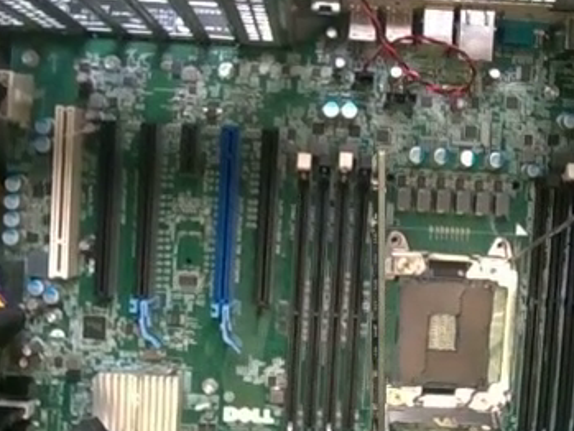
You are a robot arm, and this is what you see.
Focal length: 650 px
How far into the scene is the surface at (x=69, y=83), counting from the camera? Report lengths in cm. About 34.5 centimetres
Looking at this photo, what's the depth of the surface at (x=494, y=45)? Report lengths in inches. About 13.1 inches
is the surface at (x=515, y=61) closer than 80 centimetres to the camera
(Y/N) Y
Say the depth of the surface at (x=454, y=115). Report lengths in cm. About 33.7 centimetres
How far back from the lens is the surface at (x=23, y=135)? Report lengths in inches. About 13.6 inches
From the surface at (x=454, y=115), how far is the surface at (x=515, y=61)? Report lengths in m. About 0.043 metres
